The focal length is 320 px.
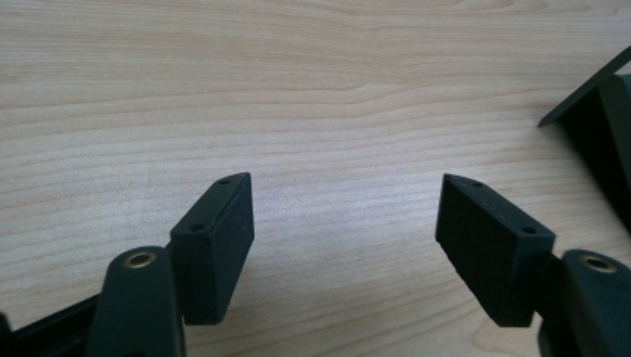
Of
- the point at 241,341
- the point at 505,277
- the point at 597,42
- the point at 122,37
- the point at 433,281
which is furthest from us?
the point at 597,42

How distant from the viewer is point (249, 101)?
158 mm

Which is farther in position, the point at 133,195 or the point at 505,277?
the point at 133,195

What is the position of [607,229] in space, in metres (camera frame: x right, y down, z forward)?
(0.149, 0.026, 0.163)

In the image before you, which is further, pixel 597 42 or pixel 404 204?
pixel 597 42

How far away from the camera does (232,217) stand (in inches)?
3.12

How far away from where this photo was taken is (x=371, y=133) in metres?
0.16

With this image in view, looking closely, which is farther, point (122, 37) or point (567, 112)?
point (567, 112)

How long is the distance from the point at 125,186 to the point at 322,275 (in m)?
0.08

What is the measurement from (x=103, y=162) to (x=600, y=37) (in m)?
0.36

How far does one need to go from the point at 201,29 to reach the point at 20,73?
8.4 centimetres

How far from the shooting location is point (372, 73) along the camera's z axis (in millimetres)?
185

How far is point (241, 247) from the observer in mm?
86

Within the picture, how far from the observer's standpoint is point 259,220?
130 mm

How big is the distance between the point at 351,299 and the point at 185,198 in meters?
0.08

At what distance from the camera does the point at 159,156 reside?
0.442 feet

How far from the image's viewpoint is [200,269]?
2.62 inches

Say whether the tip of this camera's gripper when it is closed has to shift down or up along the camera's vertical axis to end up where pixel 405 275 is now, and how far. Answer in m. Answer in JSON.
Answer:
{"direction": "down", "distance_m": 0.032}

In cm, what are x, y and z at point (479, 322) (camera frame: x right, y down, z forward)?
(6.5, 5.7, 12.8)

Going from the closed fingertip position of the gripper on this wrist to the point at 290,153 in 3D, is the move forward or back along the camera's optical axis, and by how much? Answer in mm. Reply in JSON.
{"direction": "forward", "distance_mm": 34}

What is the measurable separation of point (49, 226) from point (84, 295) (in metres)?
0.03

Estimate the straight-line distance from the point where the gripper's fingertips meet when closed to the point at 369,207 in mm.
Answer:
33

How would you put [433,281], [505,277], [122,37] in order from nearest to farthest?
1. [505,277]
2. [433,281]
3. [122,37]

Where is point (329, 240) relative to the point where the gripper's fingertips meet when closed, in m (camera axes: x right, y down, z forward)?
(-0.004, 0.018, 0.018)

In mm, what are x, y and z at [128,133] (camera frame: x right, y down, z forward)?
(-80, -20, 137)

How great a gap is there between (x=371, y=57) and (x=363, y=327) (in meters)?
0.15

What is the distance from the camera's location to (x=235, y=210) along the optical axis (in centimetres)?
8.2
